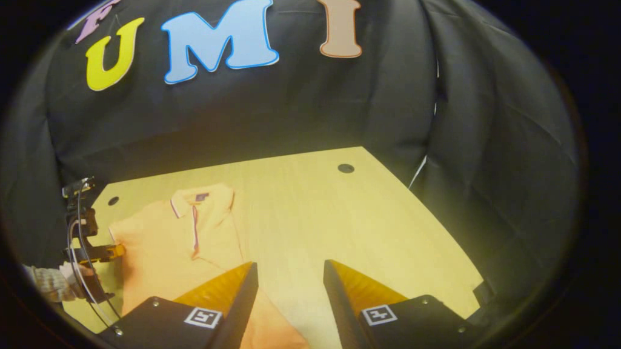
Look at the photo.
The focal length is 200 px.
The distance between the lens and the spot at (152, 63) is 32.4 centimetres.
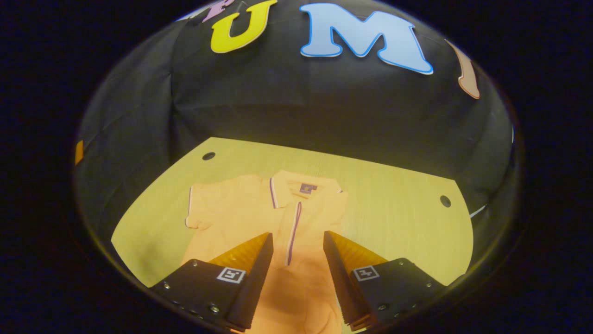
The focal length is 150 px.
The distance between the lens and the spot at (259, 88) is 36.8 centimetres.
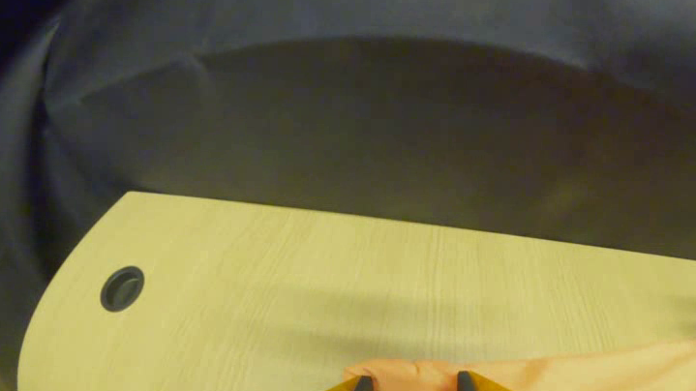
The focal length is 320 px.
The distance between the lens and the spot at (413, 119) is 23.6 centimetres.
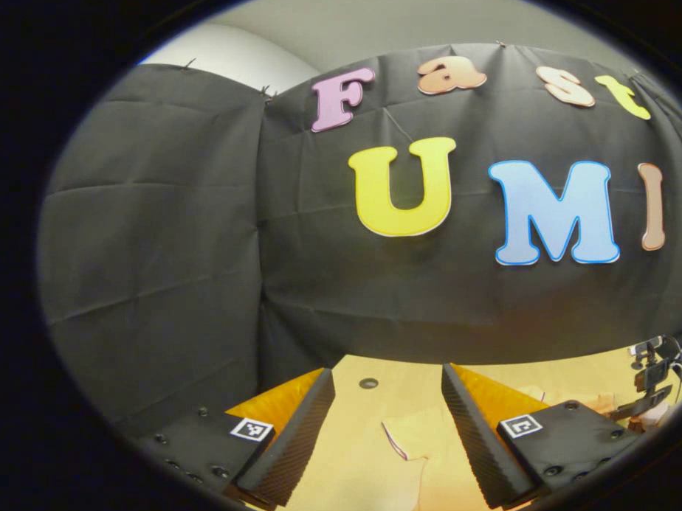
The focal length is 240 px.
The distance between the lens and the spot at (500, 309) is 54.7 centimetres.
